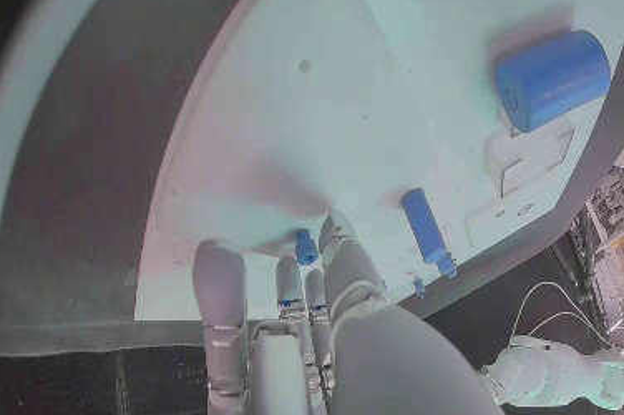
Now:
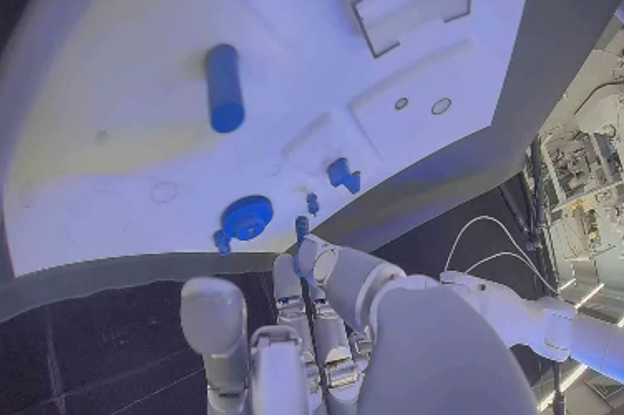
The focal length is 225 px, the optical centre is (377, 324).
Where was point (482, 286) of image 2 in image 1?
[546, 347]
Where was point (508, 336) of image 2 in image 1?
[570, 389]
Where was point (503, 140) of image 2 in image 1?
[560, 214]
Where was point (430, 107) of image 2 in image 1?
[517, 211]
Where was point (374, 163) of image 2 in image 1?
[467, 251]
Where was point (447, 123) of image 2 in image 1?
[524, 217]
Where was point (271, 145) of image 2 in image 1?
[405, 245]
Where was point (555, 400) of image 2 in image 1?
out of view
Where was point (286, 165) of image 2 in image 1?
[408, 258]
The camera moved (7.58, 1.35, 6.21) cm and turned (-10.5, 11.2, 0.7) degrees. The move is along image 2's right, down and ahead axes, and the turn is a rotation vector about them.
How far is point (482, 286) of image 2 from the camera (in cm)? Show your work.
Same point in image 1: (546, 347)
Lens distortion: too large to triangulate
Depth ≈ 35.7 cm
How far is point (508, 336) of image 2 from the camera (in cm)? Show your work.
Same point in image 1: (570, 389)
Lens distortion: too large to triangulate
Depth ≈ 36.4 cm
